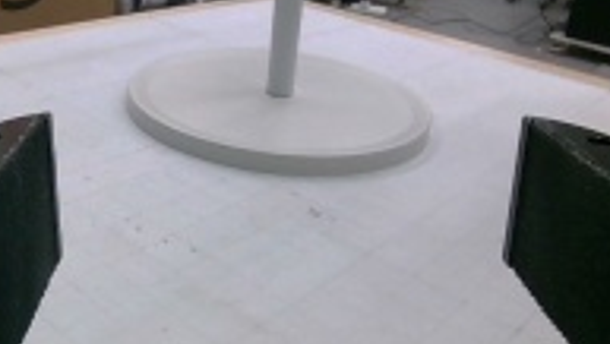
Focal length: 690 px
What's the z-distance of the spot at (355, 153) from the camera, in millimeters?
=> 409 mm.
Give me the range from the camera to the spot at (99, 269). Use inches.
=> 11.5 in.
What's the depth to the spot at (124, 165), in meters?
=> 0.380 m.
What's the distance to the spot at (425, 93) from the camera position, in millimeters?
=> 562 mm.
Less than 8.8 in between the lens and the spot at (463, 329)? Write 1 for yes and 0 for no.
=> 0
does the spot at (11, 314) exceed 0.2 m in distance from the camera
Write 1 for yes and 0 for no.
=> 0
